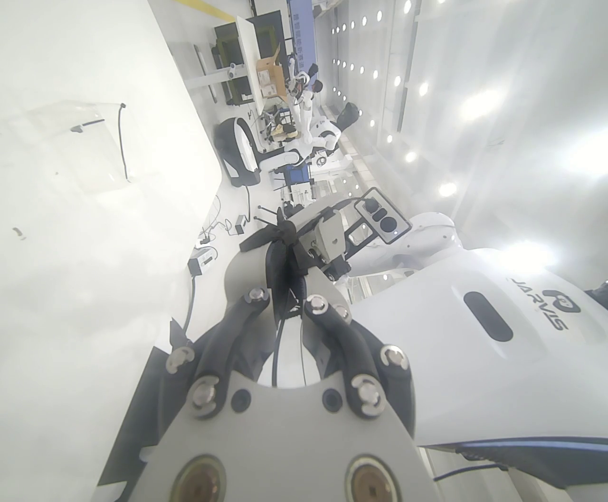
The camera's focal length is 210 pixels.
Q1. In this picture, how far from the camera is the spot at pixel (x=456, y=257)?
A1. 0.36 m

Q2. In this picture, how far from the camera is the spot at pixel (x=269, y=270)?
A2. 0.12 m

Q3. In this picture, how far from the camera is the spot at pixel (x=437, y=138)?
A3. 4.22 m

